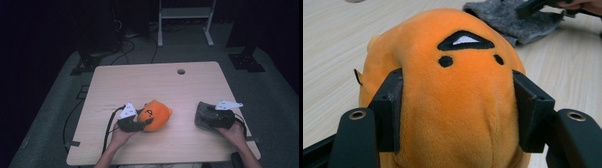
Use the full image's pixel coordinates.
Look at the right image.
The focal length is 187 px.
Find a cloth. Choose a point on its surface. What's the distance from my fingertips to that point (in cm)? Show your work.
Where the fingertips would meet: at (453, 81), depth ≈ 11.4 cm
Cloth: at (508, 19), depth ≈ 33.4 cm
Ahead = object depth − fingertip depth = 33.4 − 11.4 = 22.0 cm
Right of the fingertips ≈ 11.8 cm
Down from the fingertips ≈ -9.7 cm
Distance = √(ahead² + right² + down²) = √(22.0² + 11.8² + (-9.7)²) = 26.8 cm
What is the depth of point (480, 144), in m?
0.070
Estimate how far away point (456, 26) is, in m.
0.093
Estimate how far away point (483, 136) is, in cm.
7.0
